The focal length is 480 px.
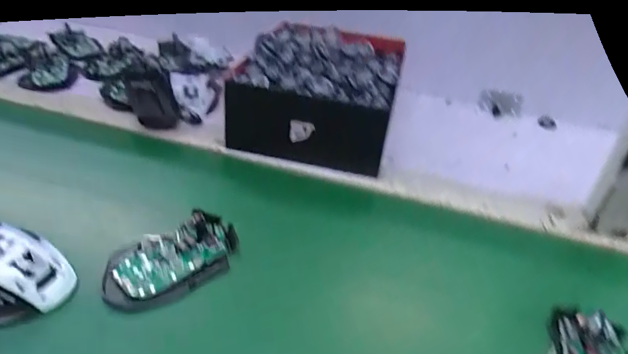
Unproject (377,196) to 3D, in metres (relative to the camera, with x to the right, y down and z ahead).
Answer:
(0.066, 0.020, 0.495)

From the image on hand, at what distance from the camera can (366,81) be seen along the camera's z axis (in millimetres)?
586

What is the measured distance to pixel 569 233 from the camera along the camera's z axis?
49.2 cm

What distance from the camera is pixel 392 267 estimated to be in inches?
20.73

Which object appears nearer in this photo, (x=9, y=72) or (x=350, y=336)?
(x=350, y=336)

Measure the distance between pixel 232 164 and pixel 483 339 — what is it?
0.363 metres

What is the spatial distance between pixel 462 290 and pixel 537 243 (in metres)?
0.098

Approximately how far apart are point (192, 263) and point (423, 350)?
327 millimetres

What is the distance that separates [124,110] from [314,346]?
0.373 meters

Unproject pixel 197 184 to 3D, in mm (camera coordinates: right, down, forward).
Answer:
(-132, 8, 537)

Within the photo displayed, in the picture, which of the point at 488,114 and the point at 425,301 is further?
the point at 488,114

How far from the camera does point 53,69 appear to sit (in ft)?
2.140

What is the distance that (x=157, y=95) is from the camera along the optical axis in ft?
2.059

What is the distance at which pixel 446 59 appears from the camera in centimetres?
65.6

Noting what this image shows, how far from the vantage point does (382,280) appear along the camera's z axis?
53.2 centimetres

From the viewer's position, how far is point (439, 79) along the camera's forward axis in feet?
2.230

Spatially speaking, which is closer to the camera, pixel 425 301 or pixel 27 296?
pixel 27 296

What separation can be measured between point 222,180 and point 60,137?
206 mm

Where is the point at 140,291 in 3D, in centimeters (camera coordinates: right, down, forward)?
(-13.5, 8.9, 37.1)

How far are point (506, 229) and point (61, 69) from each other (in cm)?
59.4

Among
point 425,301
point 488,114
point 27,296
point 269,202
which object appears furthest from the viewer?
point 488,114

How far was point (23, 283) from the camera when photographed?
35.1cm

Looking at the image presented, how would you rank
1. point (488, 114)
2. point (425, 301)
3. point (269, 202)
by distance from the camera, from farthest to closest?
1. point (488, 114)
2. point (425, 301)
3. point (269, 202)
